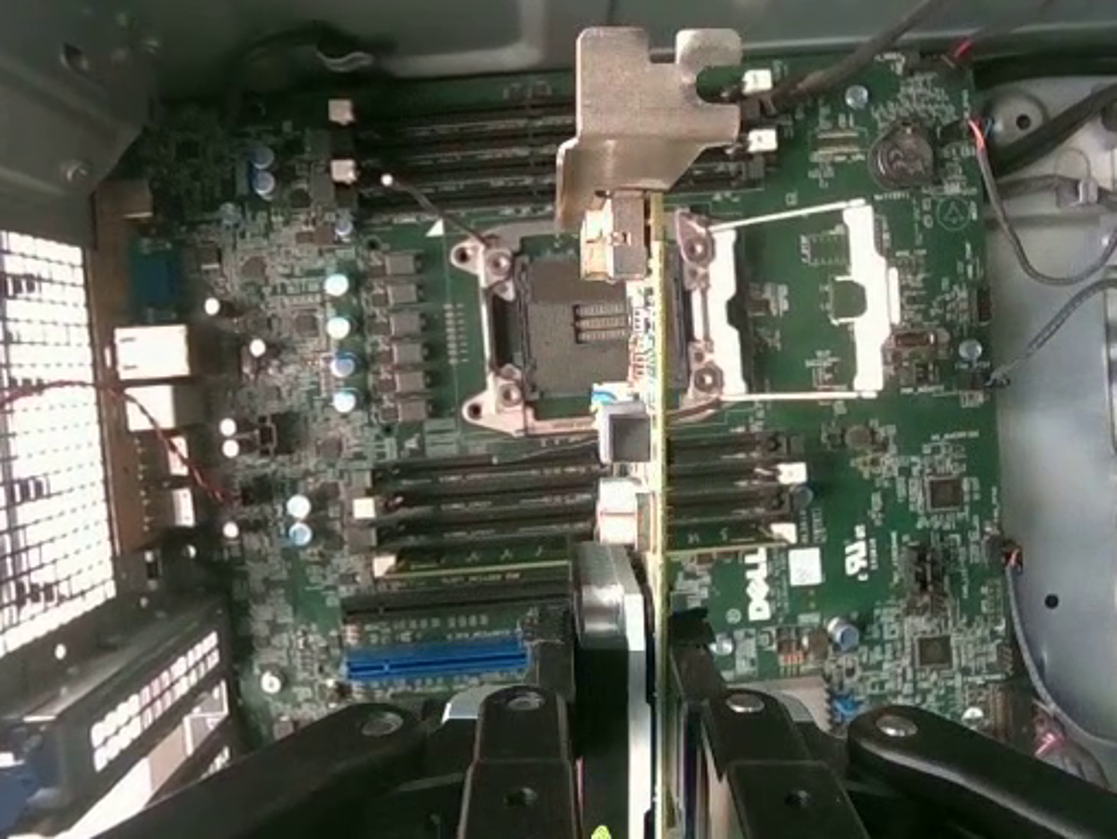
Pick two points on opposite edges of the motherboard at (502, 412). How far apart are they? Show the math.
True span ≈ 28.6 cm
Opposite edges: (183, 427), (984, 390)
Apparent span = √((984 − 183)² + (427 − 390)²) = 802 px
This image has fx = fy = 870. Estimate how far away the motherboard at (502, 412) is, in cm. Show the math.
Depth = focal length × true span ÷ apparent span = 870 × 28.6 ÷ 802 = 31.0 cm
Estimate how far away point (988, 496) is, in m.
0.317
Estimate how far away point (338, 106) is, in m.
0.290
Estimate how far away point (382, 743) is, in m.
0.096
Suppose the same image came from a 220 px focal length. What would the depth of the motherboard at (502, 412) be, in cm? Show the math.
Depth = focal length × true span ÷ apparent span = 220 × 28.6 ÷ 802 = 7.8 cm
